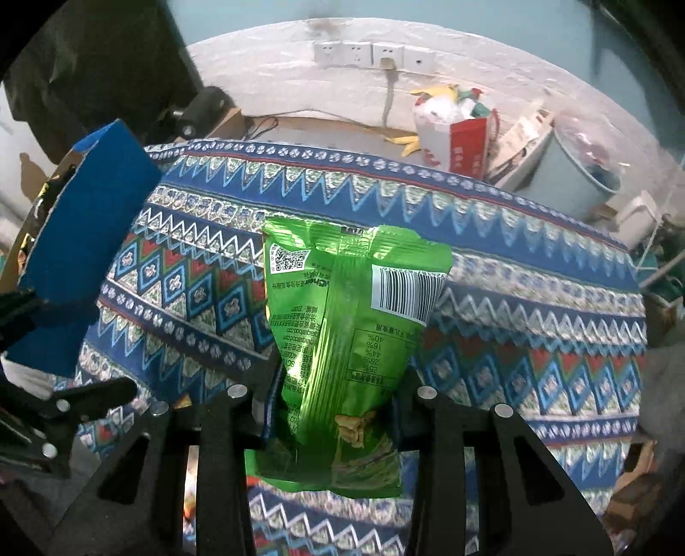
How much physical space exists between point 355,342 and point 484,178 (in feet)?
2.396

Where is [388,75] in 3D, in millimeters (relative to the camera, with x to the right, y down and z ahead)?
(158, -566, 571)

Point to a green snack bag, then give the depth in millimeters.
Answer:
[342, 324], 80 millimeters

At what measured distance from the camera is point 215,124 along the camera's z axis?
0.768 metres

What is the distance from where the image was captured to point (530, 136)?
45.2 centimetres

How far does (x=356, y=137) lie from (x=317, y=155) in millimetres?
649

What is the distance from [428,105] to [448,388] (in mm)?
561

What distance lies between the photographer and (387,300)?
0.084 metres

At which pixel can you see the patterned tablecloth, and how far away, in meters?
(534, 308), 0.179 meters

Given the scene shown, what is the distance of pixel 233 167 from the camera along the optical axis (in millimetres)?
256

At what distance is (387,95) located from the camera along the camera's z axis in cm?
63.5

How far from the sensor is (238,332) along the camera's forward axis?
8.17 inches

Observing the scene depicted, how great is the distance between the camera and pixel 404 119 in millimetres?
697

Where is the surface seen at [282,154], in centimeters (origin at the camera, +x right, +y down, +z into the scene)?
(-5.1, -12.6, 24.9)

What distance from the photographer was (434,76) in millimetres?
519

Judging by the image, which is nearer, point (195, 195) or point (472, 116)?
point (195, 195)

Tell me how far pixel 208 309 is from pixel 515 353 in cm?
26.6

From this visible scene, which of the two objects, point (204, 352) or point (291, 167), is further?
point (291, 167)

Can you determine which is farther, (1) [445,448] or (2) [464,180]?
(2) [464,180]
